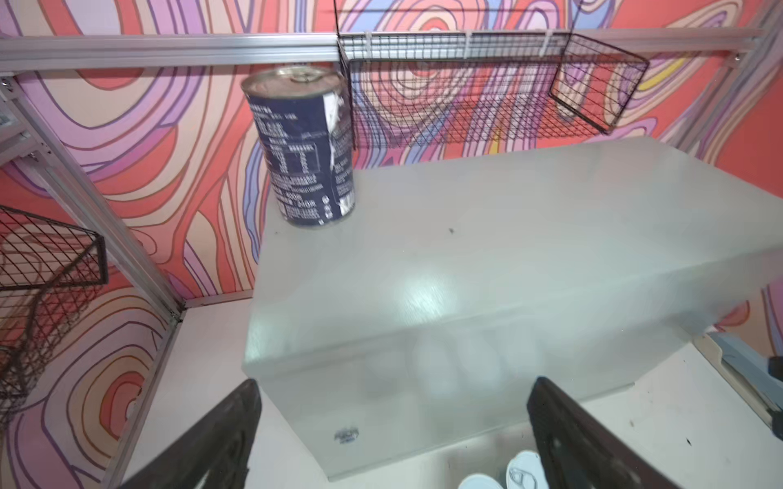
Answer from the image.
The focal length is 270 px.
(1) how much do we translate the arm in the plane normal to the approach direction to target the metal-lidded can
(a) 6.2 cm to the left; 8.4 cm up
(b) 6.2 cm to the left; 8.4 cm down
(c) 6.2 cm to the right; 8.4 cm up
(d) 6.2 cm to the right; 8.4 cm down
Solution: (a)
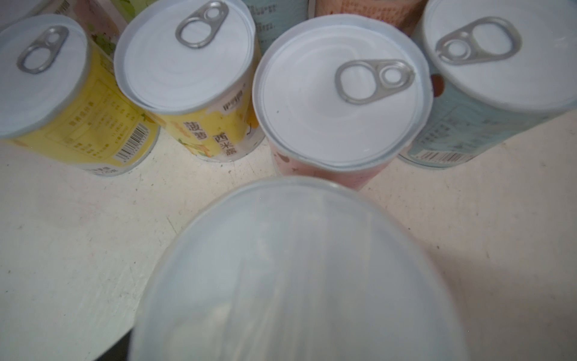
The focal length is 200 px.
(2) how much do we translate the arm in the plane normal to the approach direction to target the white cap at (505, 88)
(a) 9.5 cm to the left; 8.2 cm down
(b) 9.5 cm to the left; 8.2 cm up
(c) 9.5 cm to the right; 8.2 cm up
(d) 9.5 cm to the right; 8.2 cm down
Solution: (c)
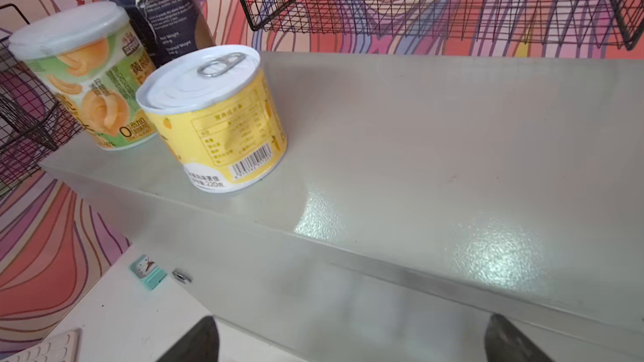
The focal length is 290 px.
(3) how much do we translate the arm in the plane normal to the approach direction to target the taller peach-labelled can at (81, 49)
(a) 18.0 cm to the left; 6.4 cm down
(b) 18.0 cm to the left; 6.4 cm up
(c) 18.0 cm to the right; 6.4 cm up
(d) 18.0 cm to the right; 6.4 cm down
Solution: (b)
